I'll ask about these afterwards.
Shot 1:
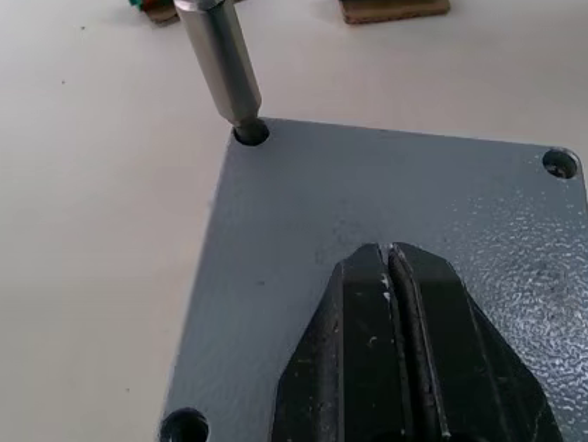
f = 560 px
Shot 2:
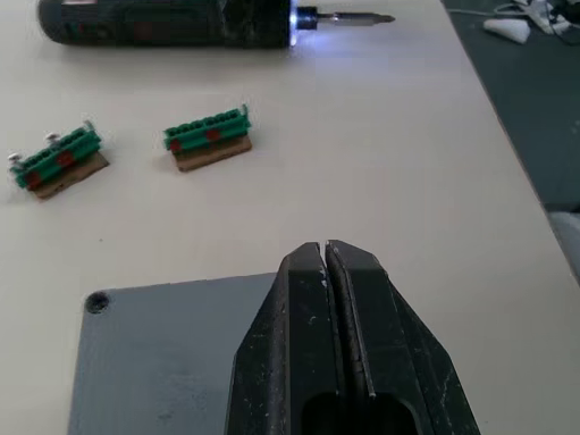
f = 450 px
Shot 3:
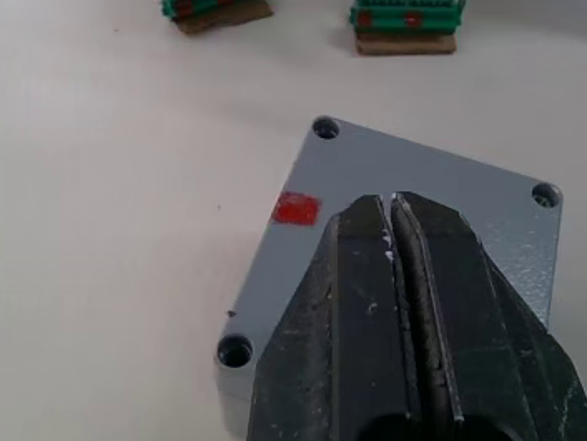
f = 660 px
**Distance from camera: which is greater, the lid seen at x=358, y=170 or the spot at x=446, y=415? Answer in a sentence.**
The lid seen at x=358, y=170 is the more distant one.

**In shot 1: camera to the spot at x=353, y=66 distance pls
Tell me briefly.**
About 7.7 in from the camera.

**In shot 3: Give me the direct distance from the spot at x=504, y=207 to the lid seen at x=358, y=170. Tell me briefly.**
Looks like 1.5 in.

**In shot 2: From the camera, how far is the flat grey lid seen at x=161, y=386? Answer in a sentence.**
The flat grey lid seen at x=161, y=386 sits about 4.6 in away.

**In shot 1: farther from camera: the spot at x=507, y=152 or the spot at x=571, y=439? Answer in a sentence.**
I'd go with the spot at x=507, y=152.

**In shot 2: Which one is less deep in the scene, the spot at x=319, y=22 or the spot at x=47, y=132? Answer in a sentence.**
The spot at x=47, y=132 is closest.

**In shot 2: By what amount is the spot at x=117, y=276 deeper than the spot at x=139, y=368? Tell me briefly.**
Something like 3.0 in.

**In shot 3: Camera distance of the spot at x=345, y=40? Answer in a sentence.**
It's roughly 10.2 in from the lens.

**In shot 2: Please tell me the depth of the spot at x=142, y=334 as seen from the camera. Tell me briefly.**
4.9 in or so.

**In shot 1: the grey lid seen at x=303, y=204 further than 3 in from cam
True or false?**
True.

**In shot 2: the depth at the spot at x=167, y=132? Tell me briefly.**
Somewhere near 8.8 in.

